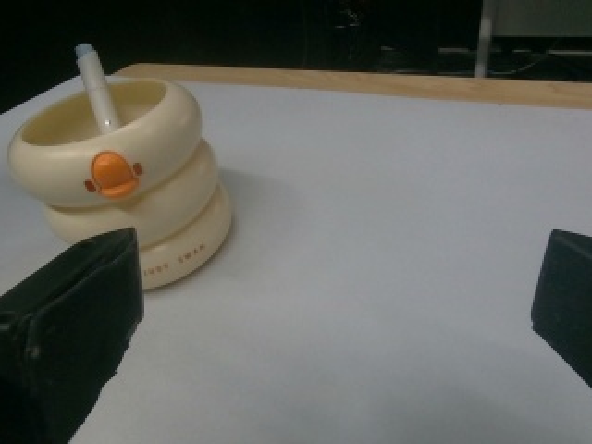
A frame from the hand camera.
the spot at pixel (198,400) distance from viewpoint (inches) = 7
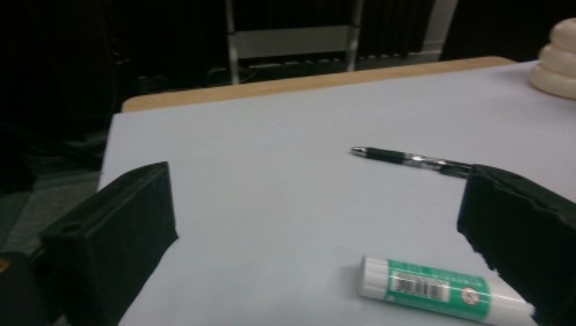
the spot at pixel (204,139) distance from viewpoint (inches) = 13
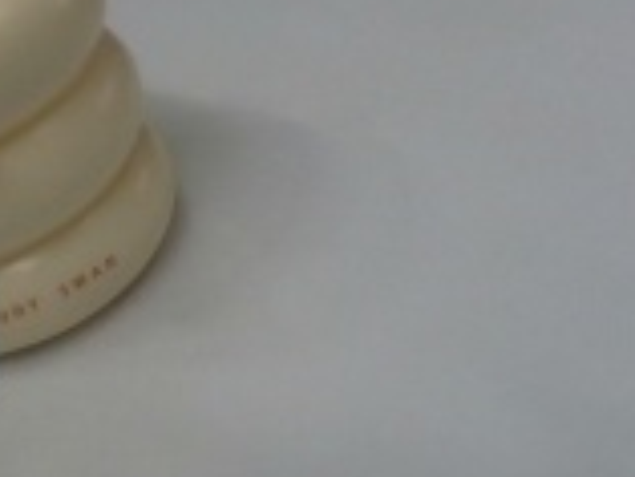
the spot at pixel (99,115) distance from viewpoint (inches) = 9
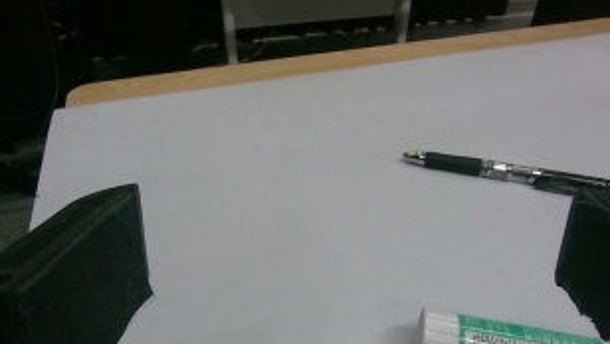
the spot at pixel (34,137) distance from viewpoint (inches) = 54
